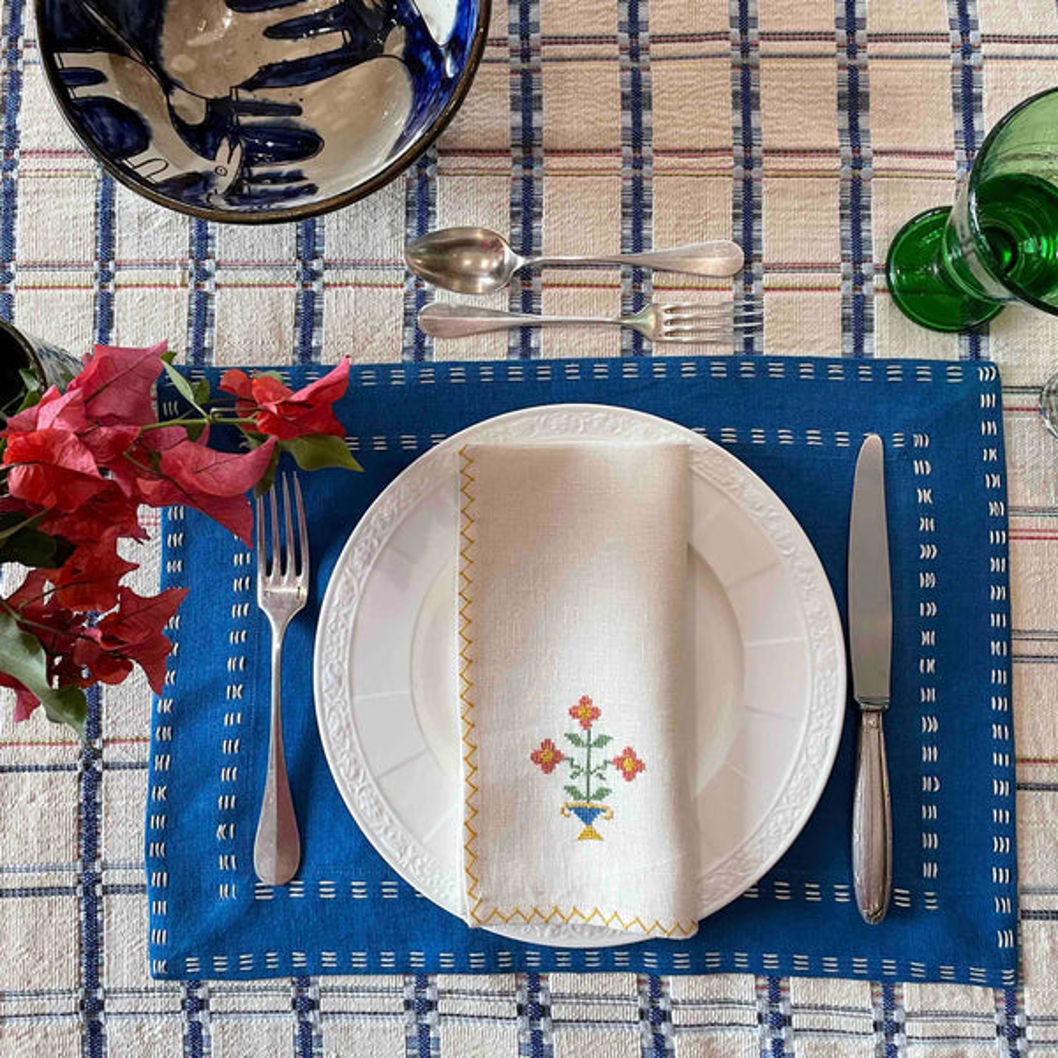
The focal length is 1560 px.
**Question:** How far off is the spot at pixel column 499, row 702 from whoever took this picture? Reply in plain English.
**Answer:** The depth is 781 millimeters.

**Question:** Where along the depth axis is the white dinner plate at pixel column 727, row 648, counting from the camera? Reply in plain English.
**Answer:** The camera is 792 millimeters from the white dinner plate at pixel column 727, row 648.

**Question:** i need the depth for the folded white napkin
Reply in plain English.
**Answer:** It's about 781 millimeters away.

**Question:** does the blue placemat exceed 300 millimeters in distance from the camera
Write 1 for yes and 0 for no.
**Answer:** 1

